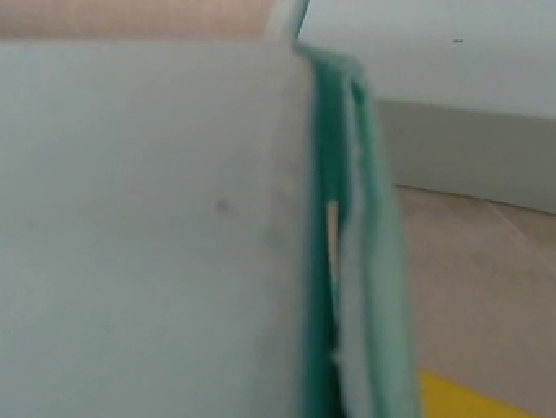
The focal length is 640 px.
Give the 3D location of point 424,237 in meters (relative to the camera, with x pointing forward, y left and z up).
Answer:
(0.149, -0.034, -0.007)

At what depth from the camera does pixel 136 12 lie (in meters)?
0.195

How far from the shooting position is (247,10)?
0.609 ft

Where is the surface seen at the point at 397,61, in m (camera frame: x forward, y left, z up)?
(0.120, -0.023, 0.028)

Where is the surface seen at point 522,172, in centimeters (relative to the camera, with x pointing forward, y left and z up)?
(12.9, -5.0, 0.8)

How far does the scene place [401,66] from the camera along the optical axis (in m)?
0.120

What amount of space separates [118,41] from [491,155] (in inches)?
4.66

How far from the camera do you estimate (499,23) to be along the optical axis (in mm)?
118

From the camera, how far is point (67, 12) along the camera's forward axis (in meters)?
0.202

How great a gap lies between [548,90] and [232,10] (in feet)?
0.345

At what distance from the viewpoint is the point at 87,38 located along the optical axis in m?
0.195

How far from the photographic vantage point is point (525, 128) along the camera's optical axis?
114 millimetres

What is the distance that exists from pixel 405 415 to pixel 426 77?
0.217 ft

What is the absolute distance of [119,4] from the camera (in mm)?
198

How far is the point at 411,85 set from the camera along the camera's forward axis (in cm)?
11.8
